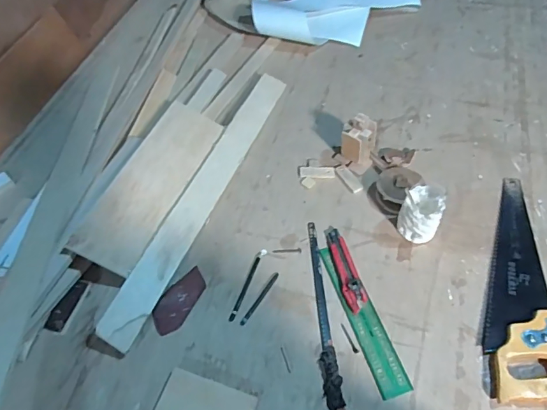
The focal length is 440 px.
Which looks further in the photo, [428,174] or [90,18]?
[90,18]

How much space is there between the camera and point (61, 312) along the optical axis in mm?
716

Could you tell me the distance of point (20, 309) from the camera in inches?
25.38

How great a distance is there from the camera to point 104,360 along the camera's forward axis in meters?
0.667

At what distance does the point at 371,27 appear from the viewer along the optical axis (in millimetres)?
1175

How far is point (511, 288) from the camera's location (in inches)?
27.51

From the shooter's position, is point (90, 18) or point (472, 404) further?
point (90, 18)

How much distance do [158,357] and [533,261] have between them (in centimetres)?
62.1

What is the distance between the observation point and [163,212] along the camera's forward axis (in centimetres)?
77.3

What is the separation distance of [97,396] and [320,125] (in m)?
0.660

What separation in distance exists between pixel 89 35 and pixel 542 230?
1.734 meters

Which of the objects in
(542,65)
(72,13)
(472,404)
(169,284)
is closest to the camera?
(472,404)

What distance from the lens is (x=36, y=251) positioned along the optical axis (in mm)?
709

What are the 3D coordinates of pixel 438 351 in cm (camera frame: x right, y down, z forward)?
(24.5, 21.7, 65.5)

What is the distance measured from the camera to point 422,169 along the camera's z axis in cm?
84.0

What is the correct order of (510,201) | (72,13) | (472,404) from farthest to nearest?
(72,13), (510,201), (472,404)

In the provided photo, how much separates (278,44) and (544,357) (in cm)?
88.9

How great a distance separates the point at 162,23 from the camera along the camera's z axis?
3.843 ft

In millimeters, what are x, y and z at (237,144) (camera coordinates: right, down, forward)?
(-73, -124, 898)

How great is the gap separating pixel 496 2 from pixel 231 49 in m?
0.755

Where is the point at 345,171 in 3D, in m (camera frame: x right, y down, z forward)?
(0.142, -0.066, 0.868)

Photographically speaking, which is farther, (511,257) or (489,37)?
(489,37)

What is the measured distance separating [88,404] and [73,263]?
0.743ft
